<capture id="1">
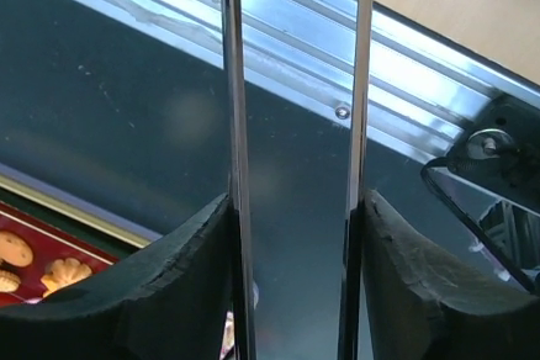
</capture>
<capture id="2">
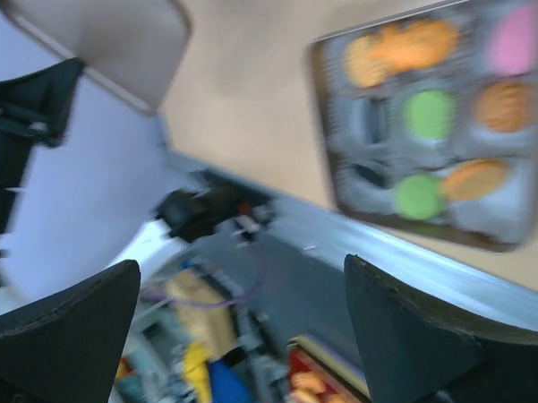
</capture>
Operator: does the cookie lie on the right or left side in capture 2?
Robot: right
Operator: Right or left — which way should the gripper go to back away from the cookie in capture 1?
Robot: right
